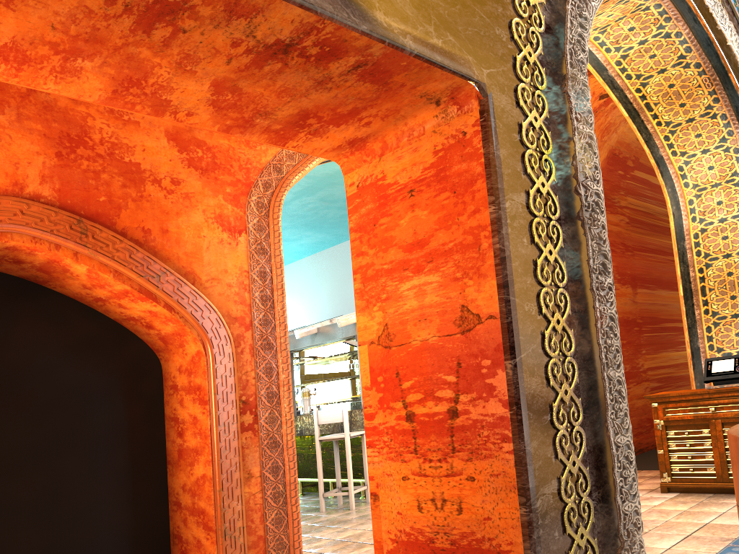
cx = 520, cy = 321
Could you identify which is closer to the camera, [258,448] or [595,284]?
[595,284]

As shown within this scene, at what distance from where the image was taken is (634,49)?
5712 mm

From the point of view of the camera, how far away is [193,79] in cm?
249

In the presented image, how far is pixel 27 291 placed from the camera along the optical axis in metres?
4.67

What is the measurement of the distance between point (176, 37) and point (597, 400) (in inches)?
94.2

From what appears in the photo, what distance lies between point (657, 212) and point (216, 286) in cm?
844

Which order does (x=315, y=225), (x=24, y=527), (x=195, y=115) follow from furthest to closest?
(x=315, y=225), (x=24, y=527), (x=195, y=115)

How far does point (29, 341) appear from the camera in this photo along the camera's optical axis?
464cm

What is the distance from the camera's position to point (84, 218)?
432 centimetres

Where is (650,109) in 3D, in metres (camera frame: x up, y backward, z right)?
(2.17, -6.30, 1.32)

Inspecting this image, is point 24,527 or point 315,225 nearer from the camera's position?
point 24,527

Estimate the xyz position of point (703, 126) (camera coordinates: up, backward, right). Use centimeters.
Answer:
(199, -628, 187)

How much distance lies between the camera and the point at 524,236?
290cm

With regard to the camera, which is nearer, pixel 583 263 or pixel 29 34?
pixel 29 34

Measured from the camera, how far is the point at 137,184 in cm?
462

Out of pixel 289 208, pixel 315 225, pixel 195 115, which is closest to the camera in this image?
pixel 195 115

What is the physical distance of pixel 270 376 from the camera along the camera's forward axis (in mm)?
5188

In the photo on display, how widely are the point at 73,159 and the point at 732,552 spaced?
5.41 metres

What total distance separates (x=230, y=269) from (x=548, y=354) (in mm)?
3383

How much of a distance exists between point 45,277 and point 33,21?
128 inches

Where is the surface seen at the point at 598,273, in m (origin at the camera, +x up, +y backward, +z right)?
(0.25, -3.20, 0.42)

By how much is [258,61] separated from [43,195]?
2788 millimetres

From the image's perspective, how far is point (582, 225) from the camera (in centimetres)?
318
